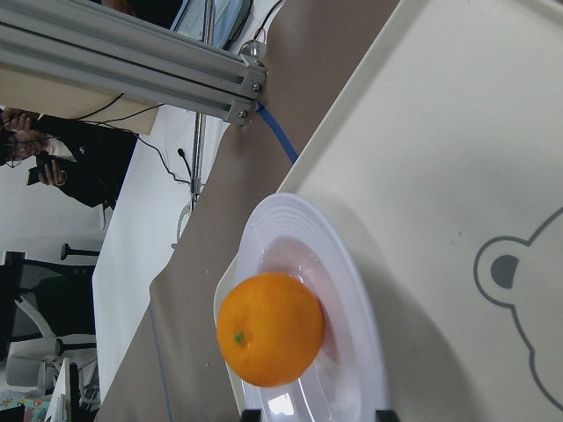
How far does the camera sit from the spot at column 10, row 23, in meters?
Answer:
It's about 0.306 meters away.
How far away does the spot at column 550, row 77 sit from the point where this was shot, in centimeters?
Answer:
I'd say 19.8 centimeters.
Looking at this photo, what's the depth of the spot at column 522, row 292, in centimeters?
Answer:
About 19.8 centimeters.
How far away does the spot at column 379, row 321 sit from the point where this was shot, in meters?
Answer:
0.269 meters, roughly.
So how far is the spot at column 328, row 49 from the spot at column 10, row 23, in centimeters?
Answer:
Roughly 24.9 centimeters.
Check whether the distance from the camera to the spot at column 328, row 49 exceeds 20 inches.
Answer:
no
